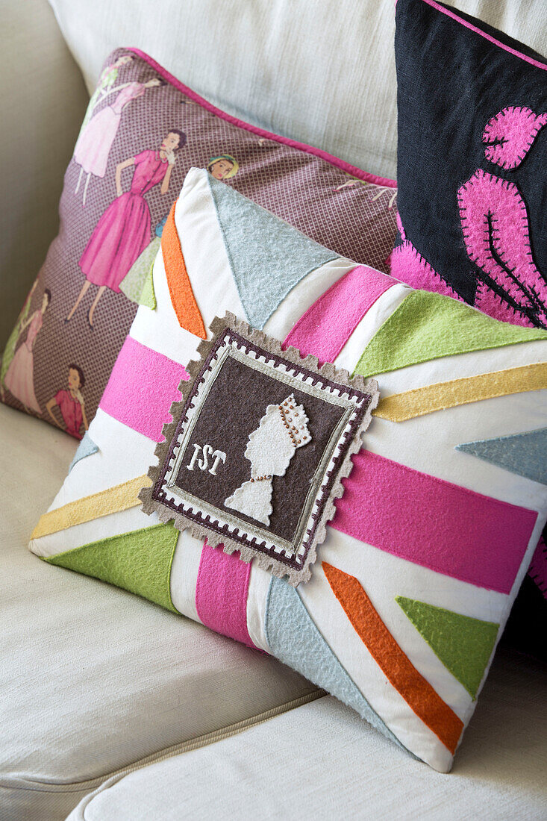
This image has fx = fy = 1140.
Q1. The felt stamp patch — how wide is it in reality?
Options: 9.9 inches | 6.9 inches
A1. 6.9 inches

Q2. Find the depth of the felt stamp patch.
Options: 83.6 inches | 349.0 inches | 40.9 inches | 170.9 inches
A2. 40.9 inches

